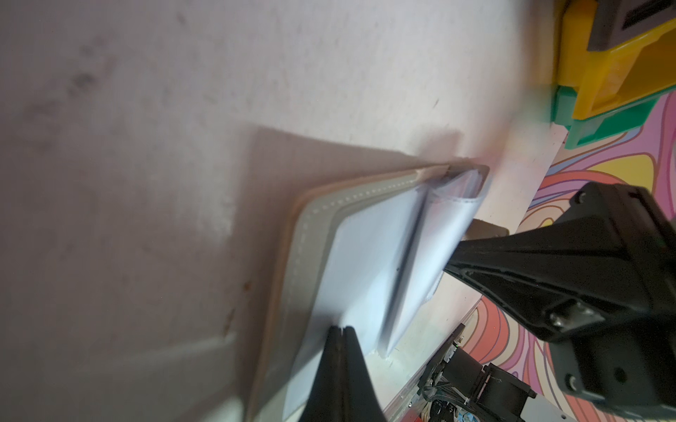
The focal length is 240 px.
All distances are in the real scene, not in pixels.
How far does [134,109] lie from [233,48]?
1.7cm

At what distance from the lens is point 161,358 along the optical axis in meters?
0.053

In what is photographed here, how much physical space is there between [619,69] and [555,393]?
2.506 ft

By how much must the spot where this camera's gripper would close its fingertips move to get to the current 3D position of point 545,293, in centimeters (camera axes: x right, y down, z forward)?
(11.8, -0.5, 4.1)

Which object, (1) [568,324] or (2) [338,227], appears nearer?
(2) [338,227]

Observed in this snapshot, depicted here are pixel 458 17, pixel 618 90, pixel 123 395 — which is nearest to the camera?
pixel 123 395

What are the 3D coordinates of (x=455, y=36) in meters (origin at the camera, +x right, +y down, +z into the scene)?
(0.036, -0.050, 0.074)

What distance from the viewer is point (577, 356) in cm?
12.8

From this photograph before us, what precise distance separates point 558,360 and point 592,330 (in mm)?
30

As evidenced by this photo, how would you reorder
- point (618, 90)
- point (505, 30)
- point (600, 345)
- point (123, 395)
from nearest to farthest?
point (123, 395), point (505, 30), point (600, 345), point (618, 90)

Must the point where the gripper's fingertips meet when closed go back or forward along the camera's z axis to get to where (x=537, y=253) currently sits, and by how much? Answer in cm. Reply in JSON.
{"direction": "forward", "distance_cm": 3.0}

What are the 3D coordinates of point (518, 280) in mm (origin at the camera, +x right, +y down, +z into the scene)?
(94, 36, 125)

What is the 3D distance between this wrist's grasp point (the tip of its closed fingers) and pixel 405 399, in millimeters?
371

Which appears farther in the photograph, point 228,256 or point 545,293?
point 545,293

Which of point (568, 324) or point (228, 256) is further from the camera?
point (568, 324)

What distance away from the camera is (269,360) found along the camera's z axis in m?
0.072

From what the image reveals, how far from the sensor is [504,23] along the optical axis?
0.095 m

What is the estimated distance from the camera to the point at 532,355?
62.2cm

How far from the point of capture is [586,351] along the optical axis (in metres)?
0.128

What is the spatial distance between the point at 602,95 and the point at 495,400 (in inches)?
16.67

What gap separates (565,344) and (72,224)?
20.8 cm

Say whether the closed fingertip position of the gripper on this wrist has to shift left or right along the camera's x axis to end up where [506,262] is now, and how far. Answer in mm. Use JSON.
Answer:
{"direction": "right", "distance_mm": 89}

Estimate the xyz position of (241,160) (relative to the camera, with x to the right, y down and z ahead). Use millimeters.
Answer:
(-19, -9, 46)

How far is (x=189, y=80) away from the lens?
0.036m

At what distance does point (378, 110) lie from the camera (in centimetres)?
6.4

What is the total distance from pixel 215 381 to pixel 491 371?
513mm

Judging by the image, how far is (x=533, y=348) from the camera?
2.039 feet
